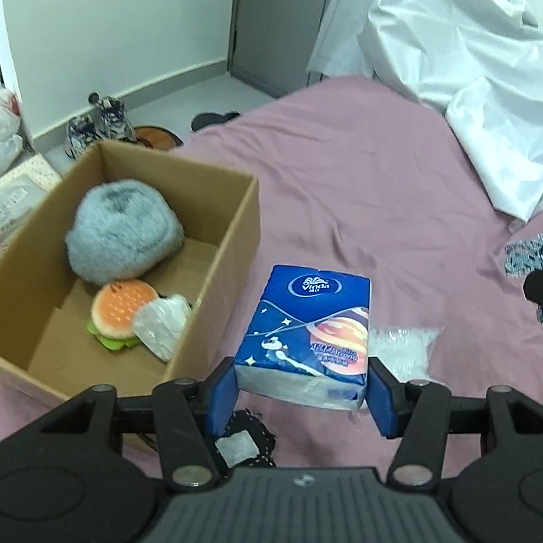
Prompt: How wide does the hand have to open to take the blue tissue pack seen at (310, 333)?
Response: That'd be about 4.5 cm.

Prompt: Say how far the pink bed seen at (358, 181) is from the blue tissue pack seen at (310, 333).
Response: I get 32.7 cm.

